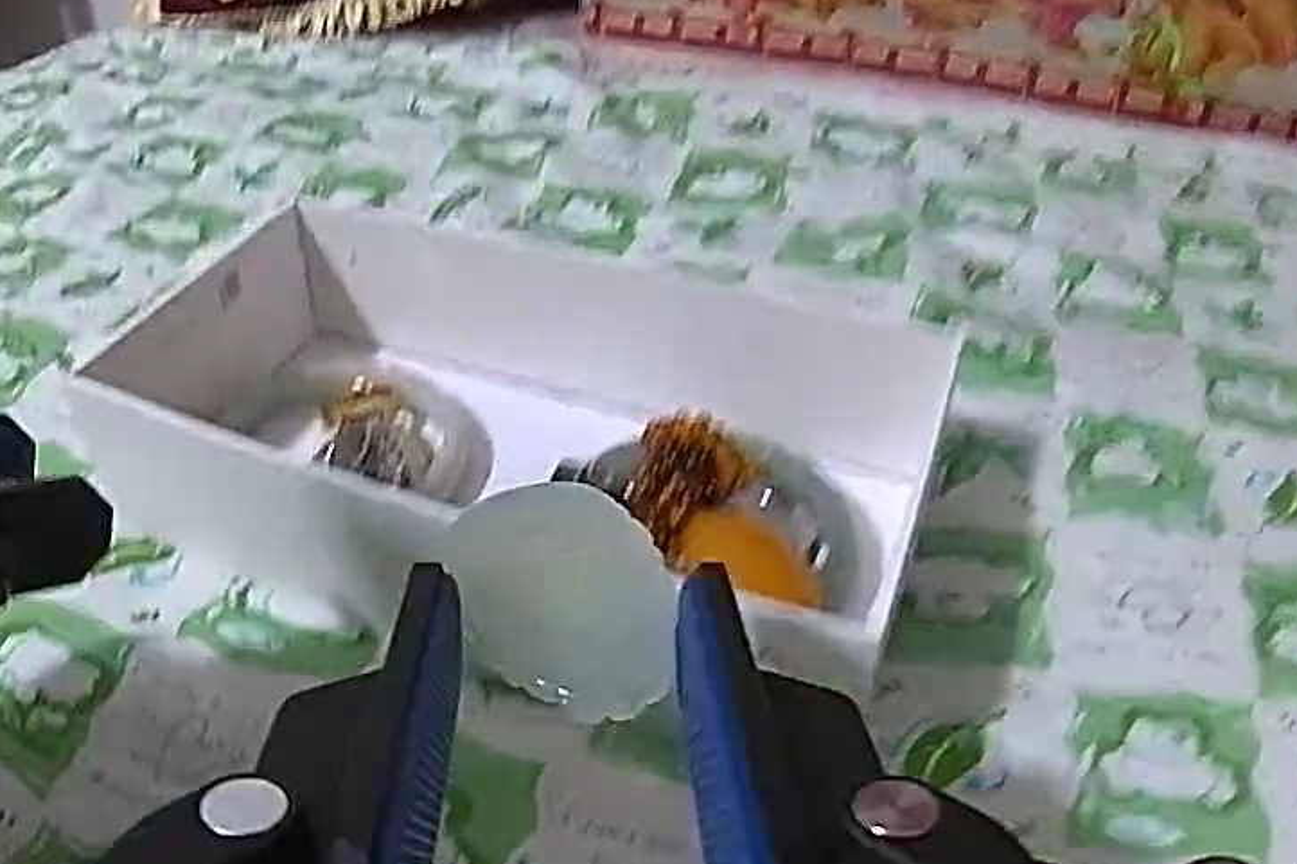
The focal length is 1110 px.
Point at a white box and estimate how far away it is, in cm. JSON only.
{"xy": [288, 484], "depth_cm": 21.6}
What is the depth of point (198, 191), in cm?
42.5
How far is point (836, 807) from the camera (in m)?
0.08
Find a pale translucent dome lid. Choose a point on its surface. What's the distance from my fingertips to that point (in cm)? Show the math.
Where the fingertips would meet: pixel (571, 633), depth ≈ 12.9 cm
Pale translucent dome lid: pixel (557, 600), depth ≈ 13.6 cm
Ahead = object depth - fingertip depth = 13.6 - 12.9 = 0.7 cm
Right of the fingertips ≈ -0.2 cm
Down from the fingertips ≈ -0.2 cm
Distance = √(ahead² + right² + down²) = √(0.7² + (-0.2)² + (-0.2)²) = 0.8 cm
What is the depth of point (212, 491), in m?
0.23
